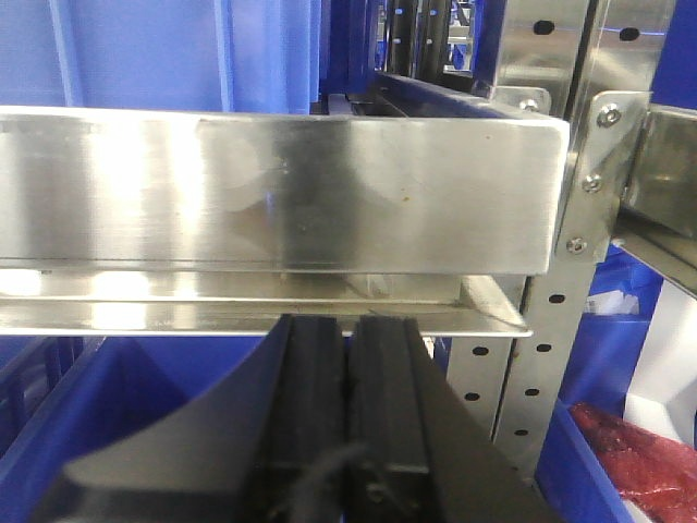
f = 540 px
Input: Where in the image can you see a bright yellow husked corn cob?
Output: No bright yellow husked corn cob in this image.
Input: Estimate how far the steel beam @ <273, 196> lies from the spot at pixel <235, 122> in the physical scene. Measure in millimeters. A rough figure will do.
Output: 36 mm.
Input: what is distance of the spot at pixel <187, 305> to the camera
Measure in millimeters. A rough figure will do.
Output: 257 mm.
